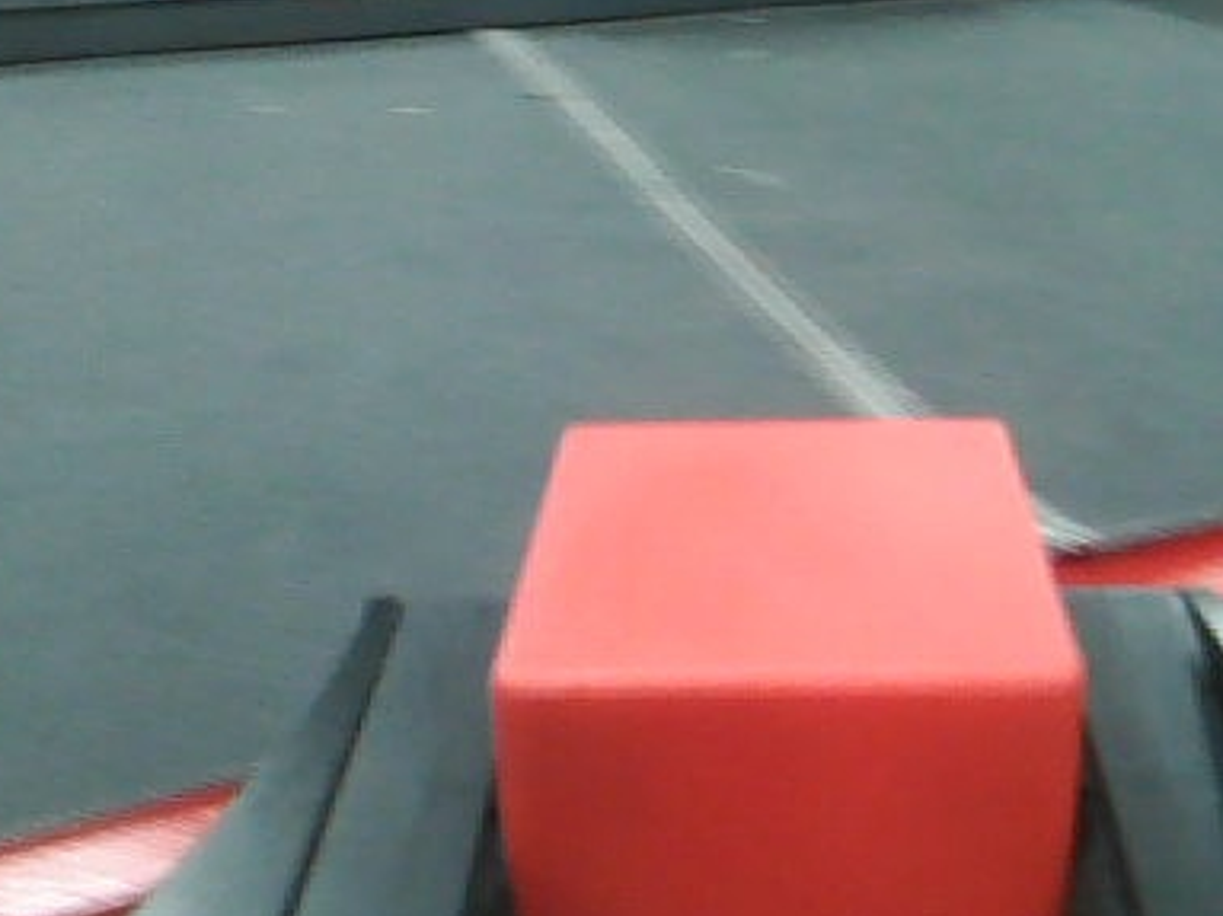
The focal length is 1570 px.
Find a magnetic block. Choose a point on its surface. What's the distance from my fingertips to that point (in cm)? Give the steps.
Where the fingertips would meet: pixel (768, 662), depth ≈ 12.0 cm
Magnetic block: pixel (787, 754), depth ≈ 8.6 cm
Ahead = object depth - fingertip depth = 8.6 - 12.0 = -3.4 cm
Right of the fingertips ≈ 0.1 cm
Down from the fingertips ≈ -0.3 cm
Straight-line distance = sqrt(ahead^2 + right^2 + down^2) = sqrt((-3.4)^2 + 0.1^2 + (-0.3)^2) = 3.4 cm
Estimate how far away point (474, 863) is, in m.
0.11
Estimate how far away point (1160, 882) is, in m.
0.10
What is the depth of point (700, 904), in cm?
9.1
